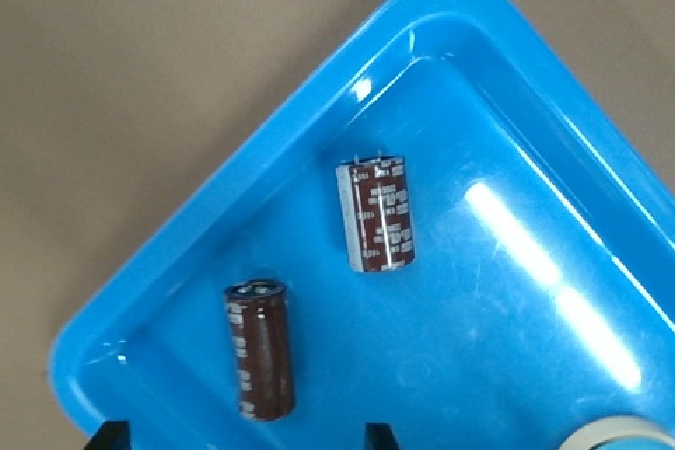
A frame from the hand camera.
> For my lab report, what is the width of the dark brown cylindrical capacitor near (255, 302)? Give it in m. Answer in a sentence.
Width-wise, the dark brown cylindrical capacitor near (255, 302) comes in at 0.025 metres.
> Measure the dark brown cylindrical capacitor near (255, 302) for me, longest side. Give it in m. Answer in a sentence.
Lengthwise, the dark brown cylindrical capacitor near (255, 302) comes in at around 0.065 metres.
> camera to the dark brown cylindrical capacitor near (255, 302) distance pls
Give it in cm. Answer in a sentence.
The estimated depth of the dark brown cylindrical capacitor near (255, 302) from the camera is 23.8 centimetres.
